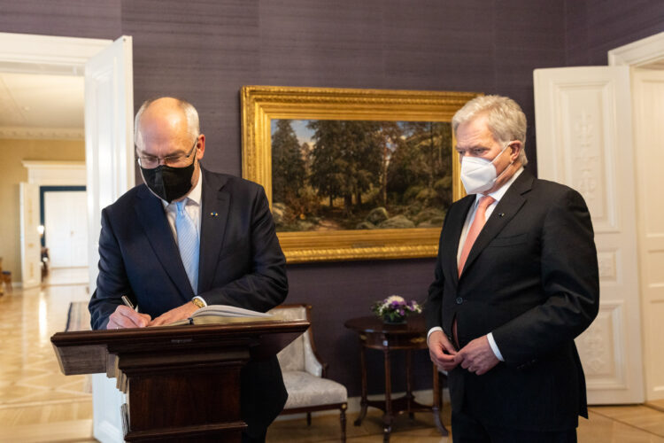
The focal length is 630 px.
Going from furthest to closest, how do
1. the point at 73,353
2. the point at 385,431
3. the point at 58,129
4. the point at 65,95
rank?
the point at 58,129 > the point at 65,95 > the point at 385,431 > the point at 73,353

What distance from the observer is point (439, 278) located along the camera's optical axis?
2518mm

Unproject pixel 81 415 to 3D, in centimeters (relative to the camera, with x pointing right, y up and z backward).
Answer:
(-204, -158, -512)

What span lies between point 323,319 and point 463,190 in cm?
159

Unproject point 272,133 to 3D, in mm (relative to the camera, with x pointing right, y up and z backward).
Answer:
(-463, 683, -4875)

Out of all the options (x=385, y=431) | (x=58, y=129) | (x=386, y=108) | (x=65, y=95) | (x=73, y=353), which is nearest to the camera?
(x=73, y=353)

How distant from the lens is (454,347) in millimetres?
2244

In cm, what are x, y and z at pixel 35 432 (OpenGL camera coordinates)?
(-221, -158, -469)

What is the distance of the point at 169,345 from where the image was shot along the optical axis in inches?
55.7

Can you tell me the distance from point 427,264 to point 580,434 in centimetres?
172

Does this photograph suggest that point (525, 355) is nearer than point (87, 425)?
Yes

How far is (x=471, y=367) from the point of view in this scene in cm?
208

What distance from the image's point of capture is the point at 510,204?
215 centimetres

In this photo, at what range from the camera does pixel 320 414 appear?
196 inches

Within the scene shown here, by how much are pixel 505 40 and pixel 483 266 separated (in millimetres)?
3932

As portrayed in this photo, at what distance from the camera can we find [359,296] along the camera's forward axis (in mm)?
5117

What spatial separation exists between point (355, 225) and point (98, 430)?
2.43 m

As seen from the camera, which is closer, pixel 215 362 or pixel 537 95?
pixel 215 362

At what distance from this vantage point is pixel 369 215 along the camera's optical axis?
5125mm

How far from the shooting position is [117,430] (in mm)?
4234

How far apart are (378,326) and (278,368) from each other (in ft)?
8.20

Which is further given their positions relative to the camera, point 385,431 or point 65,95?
point 65,95

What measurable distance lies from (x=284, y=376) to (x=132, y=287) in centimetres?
259
